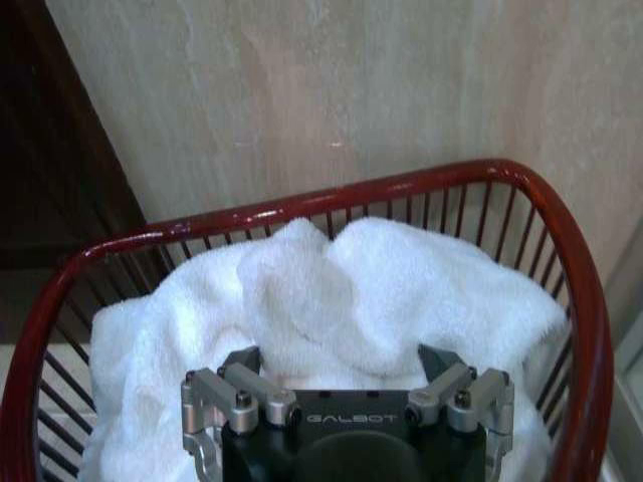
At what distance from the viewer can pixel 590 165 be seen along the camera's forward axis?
283 mm

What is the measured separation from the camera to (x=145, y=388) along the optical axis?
0.199m

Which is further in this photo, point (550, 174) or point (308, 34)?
point (550, 174)

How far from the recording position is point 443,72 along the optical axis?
0.247 m

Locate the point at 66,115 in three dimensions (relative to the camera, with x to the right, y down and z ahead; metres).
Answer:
(-0.202, -0.075, 0.249)

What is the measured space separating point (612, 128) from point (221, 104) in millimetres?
323

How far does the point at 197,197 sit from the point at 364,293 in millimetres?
178

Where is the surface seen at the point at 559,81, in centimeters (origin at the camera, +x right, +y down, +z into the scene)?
(18.0, -9.5, 24.8)

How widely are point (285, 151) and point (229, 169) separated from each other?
0.178 ft

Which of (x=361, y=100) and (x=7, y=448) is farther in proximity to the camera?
(x=361, y=100)

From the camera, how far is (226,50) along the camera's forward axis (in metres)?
0.244

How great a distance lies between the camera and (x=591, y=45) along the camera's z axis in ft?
0.772

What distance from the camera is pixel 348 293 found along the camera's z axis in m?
0.239

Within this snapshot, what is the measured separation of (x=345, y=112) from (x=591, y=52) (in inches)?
7.25

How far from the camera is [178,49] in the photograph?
24.3 centimetres

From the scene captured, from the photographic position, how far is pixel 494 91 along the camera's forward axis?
0.253 metres

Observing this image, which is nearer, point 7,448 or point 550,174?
point 7,448
